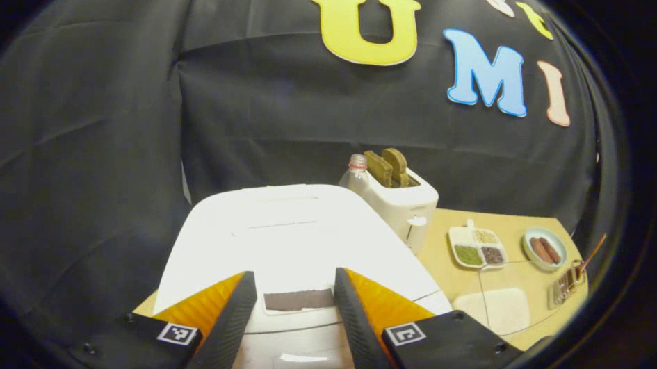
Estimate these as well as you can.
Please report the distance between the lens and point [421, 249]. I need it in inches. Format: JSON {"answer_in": 18.9}
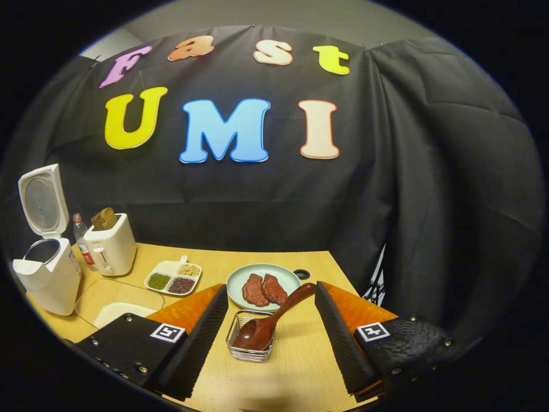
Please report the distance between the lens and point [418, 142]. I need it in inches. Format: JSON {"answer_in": 20.7}
